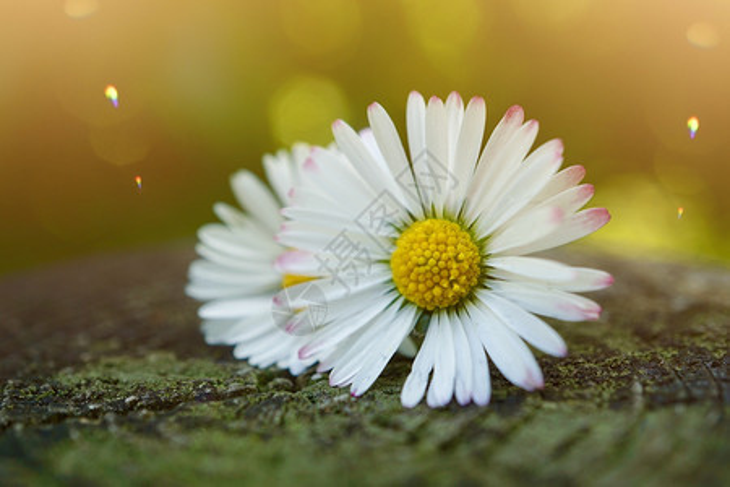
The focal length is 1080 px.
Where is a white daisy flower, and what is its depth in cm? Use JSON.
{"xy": [440, 249], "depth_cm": 7.7}
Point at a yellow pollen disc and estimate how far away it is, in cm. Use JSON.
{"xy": [435, 263], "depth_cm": 7.7}
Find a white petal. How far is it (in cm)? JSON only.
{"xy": [433, 156], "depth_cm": 7.8}
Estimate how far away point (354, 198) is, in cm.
8.0
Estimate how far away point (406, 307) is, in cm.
7.9
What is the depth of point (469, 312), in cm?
7.7
